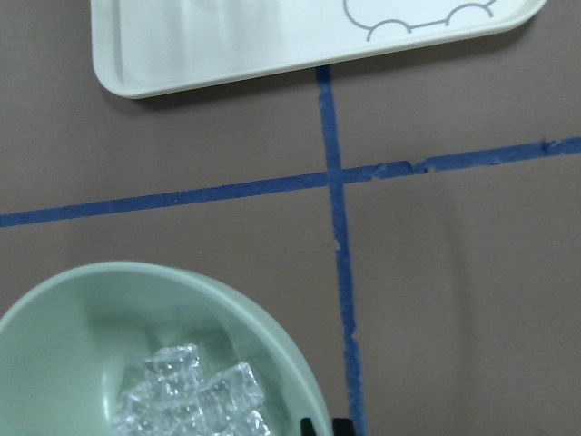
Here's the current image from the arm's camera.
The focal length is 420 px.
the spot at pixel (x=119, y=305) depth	193 mm
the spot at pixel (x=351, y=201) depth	278 mm
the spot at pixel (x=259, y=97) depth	295 mm
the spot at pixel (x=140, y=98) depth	305 mm
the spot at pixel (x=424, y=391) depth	262 mm
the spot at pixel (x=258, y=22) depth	297 mm
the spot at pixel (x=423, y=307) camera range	265 mm
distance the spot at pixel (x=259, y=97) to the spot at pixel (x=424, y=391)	222 mm
